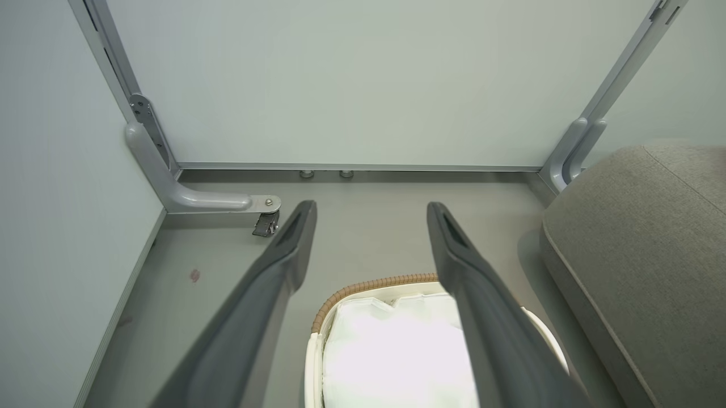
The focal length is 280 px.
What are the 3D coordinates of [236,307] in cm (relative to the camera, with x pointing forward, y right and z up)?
(6.5, -3.1, -2.7)

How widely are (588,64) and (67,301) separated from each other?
3.124 feet

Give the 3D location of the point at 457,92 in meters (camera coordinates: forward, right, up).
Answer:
(0.582, 0.191, 0.213)

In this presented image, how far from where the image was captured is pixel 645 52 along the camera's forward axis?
0.57 m

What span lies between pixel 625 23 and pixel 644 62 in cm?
13.6

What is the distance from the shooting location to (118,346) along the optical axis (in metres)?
0.41

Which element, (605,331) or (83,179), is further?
(605,331)

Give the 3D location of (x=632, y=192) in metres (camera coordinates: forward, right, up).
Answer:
(0.401, 0.394, 0.001)

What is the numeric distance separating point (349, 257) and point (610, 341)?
1.502 feet

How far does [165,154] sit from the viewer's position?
1.865 ft

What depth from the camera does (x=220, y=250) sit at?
55.6cm

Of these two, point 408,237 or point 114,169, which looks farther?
point 408,237

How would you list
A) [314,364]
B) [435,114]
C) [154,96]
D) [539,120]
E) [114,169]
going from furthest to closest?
[539,120] > [435,114] > [154,96] > [114,169] > [314,364]

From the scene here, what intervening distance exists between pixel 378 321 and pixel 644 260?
384mm

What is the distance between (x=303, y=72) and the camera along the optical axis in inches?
19.97

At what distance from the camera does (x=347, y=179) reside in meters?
0.76

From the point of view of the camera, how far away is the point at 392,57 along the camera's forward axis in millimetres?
511

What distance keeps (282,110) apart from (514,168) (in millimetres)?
625

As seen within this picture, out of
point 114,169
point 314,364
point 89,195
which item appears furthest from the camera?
point 114,169

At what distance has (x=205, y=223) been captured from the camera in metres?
0.59

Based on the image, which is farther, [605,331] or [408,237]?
[408,237]

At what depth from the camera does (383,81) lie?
54.2cm

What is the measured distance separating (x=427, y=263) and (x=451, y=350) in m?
0.20
